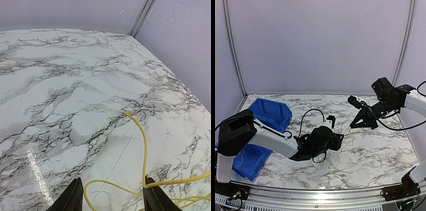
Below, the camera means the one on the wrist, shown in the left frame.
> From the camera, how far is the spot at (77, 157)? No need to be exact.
It's about 18 centimetres away.
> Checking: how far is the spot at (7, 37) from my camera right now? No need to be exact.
Estimated at 31 centimetres.
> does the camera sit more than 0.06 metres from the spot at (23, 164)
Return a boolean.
true
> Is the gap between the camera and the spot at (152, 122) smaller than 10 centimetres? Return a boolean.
false
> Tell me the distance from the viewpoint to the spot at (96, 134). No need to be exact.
Somewhere near 22 centimetres.
